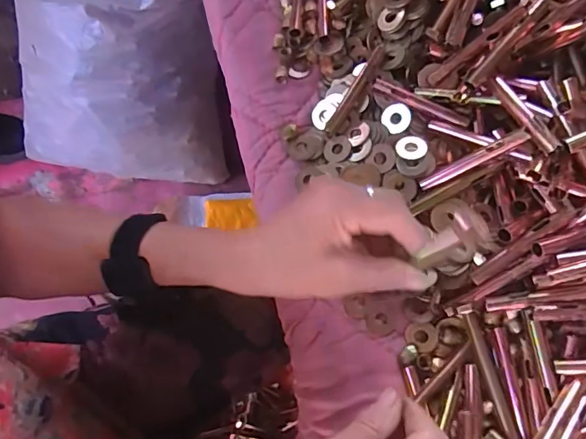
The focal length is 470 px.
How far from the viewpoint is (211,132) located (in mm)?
875

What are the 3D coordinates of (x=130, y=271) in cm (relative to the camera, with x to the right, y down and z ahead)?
(-11.4, 3.7, 32.1)

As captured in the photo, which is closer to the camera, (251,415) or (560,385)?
(560,385)

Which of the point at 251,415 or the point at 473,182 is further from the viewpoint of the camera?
the point at 251,415

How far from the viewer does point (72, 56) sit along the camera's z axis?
2.159 ft

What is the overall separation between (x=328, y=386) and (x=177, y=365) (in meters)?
0.139

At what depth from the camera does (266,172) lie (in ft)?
1.352

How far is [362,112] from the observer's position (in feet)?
1.374

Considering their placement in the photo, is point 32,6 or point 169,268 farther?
point 32,6

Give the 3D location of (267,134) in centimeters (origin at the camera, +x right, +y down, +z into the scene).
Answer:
(-2.3, -7.6, 41.7)

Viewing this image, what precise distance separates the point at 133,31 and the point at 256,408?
2.098ft

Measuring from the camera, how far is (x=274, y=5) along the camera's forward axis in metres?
0.452

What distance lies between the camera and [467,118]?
1.306 feet

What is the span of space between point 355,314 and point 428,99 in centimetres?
19.0

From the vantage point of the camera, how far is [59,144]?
787 millimetres

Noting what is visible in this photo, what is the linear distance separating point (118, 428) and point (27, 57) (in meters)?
0.580

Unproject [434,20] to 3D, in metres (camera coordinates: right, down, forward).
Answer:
(0.118, -0.167, 0.402)

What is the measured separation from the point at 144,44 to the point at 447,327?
562 millimetres

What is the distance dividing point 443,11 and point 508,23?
0.050 meters

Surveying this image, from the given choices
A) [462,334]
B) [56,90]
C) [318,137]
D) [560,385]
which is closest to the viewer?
[560,385]

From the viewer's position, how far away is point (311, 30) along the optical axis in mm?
444

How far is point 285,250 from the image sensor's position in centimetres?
29.1

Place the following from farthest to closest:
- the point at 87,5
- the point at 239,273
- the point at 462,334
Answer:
the point at 87,5, the point at 462,334, the point at 239,273
